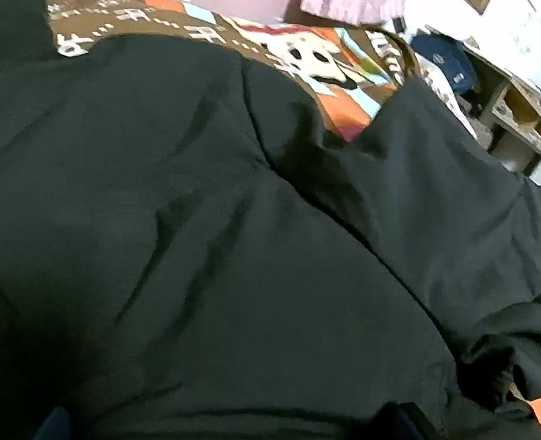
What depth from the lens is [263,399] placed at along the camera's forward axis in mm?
94

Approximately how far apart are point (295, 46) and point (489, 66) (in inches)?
26.25

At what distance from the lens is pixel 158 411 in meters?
0.086

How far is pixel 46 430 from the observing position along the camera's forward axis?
0.228 feet

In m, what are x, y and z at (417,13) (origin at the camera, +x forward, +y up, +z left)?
(0.932, 0.632, -0.446)

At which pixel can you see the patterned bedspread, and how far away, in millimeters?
(352,65), 622 millimeters

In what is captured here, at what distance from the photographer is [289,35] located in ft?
2.042

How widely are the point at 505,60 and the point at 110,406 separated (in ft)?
4.102

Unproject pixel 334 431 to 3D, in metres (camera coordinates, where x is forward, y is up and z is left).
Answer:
(0.095, -0.060, -0.020)

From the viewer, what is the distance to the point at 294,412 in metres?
0.094

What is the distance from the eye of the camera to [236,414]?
8.9cm

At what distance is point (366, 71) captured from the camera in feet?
2.064

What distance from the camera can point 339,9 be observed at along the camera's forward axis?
0.803 meters

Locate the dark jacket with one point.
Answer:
(77, 229)
